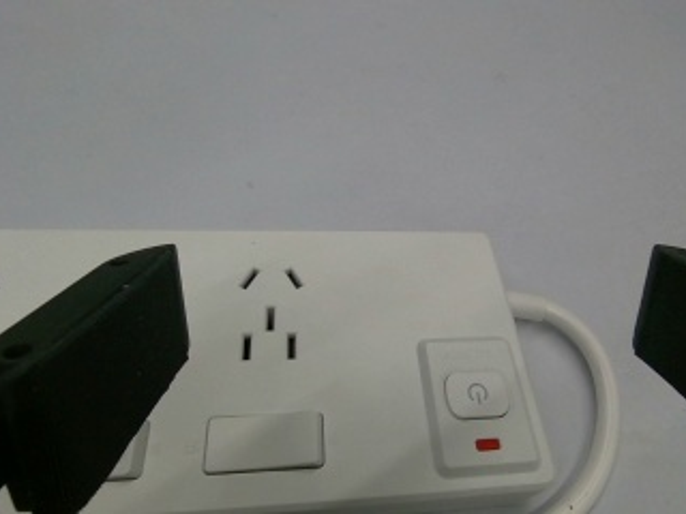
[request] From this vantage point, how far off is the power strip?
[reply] 125 mm
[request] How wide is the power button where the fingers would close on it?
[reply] 17 mm
